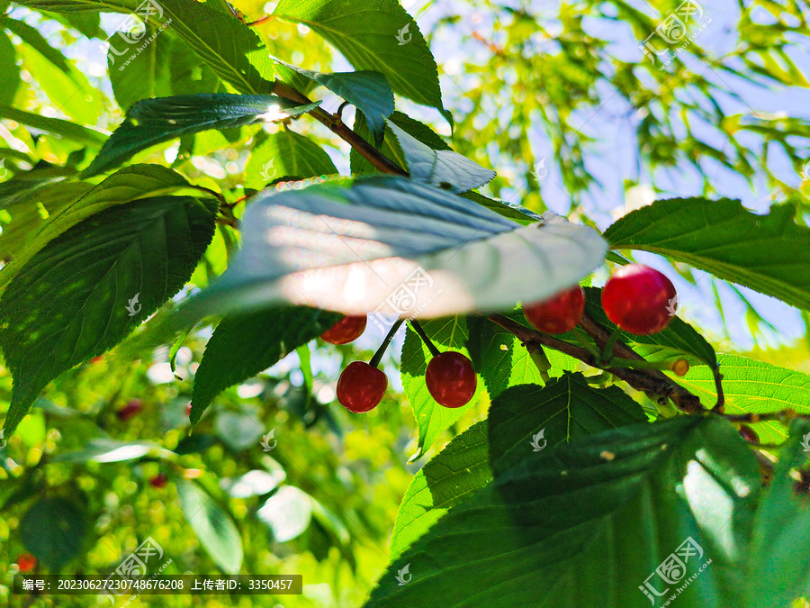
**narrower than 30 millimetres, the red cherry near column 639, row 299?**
yes

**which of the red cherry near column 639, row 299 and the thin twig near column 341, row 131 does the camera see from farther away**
My answer is the thin twig.

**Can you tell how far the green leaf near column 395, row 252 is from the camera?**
Looks like 119 millimetres.

